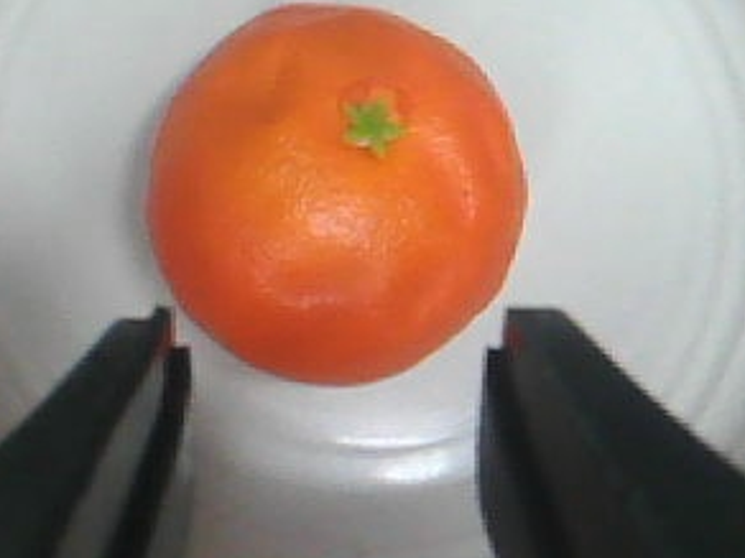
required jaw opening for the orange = 6.8 centimetres
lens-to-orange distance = 20.5 centimetres
